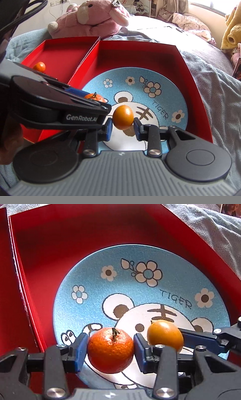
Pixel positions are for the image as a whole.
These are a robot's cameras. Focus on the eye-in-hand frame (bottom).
### Who's closer to the camera, the blue plate at <86, 277> or the small orange at <111, 350>?
the small orange

### Please compute the straight-line distance between the blue plate at <86, 277> and the small orange at <111, 350>. Answer in cm.
11.8 cm

### the camera and point <34, 280> more than 15 cm apart?
yep

### What's the depth of point <231, 210> in this frame, in cm?
40.9 cm

### Between point <89, 252> and point <13, 281>, which is further from where the shot was taken?
point <89, 252>

### What distance separates point <6, 364> from the camera, in cm?
8.0 cm

